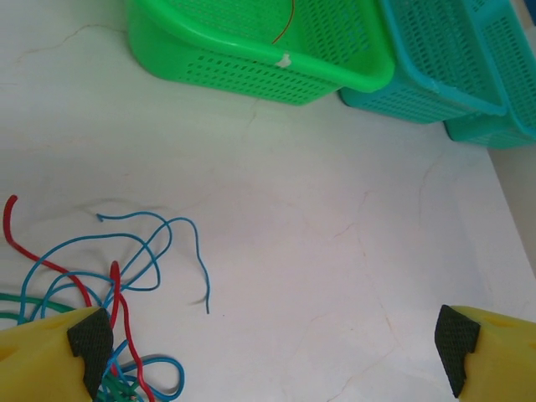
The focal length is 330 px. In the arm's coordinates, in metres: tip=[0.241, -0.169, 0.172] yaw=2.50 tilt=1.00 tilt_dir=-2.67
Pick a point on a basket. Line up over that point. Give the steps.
Basket: pixel (213, 43)
Spot straight below the gripper: (137, 334)
Gap right in the image ≈ -0.003 m
Gap up in the image ≈ 0.164 m
Image right, in the arm's axes = (cos(yaw), sin(yaw)) = (cos(2.50), sin(2.50)) = (-0.801, 0.598)
Image up, in the arm's axes = (-sin(yaw), cos(yaw)) = (-0.598, -0.801)
Move = gap right × image right + gap up × image up = -0.003 × (-0.801, 0.598) + 0.164 × (-0.598, -0.801) = (-0.096, -0.133) m
New position = tip + move = (0.241, -0.169) + (-0.096, -0.133) = (0.145, -0.302) m
Length of the move = √((-0.096)² + (-0.133)²) = 0.164 m
Already lined up (within 0.02 m)? 0.164 ≥ 0.02, so no
